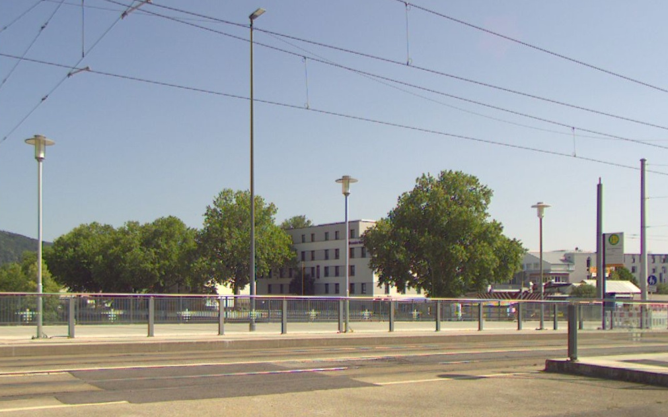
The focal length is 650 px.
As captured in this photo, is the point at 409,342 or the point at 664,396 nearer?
the point at 664,396

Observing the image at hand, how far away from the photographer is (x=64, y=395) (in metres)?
6.90

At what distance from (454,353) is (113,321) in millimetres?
16523

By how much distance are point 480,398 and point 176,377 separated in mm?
3903

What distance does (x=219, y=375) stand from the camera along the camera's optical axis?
8.86 metres

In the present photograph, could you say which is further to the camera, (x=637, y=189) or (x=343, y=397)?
(x=637, y=189)

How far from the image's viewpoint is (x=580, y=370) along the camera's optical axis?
10914mm

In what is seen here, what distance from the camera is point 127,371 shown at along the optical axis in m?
9.00

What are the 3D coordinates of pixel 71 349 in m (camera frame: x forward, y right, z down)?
(11.95, -5.11, 2.62)

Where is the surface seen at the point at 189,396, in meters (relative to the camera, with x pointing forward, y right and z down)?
(7.00, -1.61, 2.02)

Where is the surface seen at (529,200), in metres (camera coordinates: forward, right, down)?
(25.32, 7.04, -0.22)

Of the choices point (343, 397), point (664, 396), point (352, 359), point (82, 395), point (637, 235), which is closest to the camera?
point (82, 395)

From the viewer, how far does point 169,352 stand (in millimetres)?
11879

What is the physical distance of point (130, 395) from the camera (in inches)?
275

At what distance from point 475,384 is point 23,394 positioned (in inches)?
229

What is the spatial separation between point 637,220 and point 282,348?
1380 inches

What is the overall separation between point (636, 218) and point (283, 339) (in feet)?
110

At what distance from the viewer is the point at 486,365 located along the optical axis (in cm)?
1133

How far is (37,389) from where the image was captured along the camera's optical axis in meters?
7.07

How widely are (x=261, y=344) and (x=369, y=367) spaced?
4324mm

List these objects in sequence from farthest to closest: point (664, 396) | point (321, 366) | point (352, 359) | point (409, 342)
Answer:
point (409, 342) → point (352, 359) → point (321, 366) → point (664, 396)

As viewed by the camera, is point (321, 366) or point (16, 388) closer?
point (16, 388)

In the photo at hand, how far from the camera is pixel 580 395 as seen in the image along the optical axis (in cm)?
848
